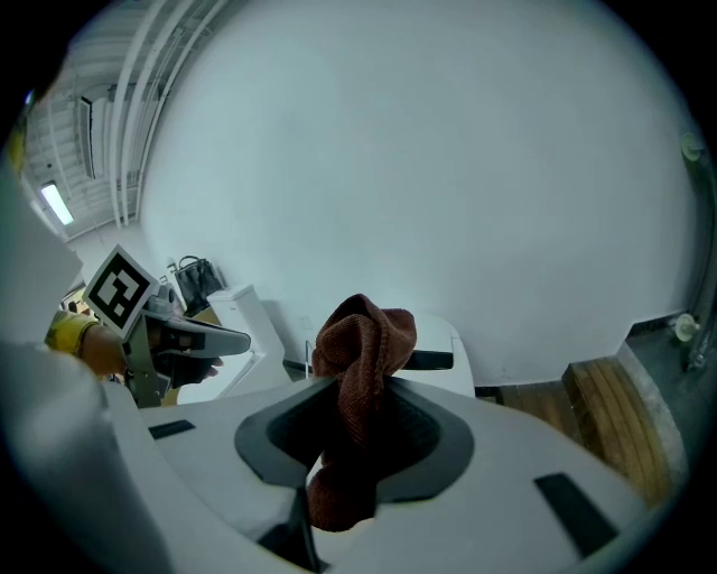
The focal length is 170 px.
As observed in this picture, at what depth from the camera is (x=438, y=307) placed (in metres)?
0.544

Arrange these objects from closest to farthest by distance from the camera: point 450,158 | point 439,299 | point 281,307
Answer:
point 450,158 → point 439,299 → point 281,307

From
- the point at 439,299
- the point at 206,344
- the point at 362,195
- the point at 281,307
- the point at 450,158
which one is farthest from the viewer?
the point at 281,307

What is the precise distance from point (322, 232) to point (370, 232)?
0.584 ft

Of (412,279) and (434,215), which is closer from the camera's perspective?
(434,215)

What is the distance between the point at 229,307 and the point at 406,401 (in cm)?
86.0

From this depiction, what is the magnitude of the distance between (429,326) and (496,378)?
0.493 metres

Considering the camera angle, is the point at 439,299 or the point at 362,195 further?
the point at 439,299

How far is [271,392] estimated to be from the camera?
7.1 cm

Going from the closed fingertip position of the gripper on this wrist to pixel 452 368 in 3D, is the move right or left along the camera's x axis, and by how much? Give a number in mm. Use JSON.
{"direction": "right", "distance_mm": 230}

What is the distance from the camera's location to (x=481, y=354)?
0.558 metres

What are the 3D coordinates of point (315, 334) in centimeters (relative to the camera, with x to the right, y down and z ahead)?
(-22.1, 22.1, 82.9)

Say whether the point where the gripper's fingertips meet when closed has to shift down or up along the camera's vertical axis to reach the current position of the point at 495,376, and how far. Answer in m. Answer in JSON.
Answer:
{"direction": "down", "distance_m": 0.318}

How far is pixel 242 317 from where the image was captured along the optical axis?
2.160ft

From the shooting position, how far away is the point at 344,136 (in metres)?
0.403

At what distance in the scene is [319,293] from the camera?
697mm

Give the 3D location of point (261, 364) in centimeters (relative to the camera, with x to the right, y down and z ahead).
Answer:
(-46.9, 35.6, 71.2)

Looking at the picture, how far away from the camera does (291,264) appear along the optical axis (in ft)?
2.240

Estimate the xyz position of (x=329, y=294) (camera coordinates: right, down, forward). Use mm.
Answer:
(-118, 13, 681)

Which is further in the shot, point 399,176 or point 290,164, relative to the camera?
point 290,164

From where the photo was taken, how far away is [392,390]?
0.263ft

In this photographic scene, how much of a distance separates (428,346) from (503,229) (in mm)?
388

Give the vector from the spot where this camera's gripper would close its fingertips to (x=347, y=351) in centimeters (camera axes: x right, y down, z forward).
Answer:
(0.0, -1.3, 0.2)

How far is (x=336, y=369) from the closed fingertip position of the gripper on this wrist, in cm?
0.8

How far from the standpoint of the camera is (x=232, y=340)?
0.175 meters

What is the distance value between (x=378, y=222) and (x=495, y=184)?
351 millimetres

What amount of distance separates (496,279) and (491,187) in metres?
0.266
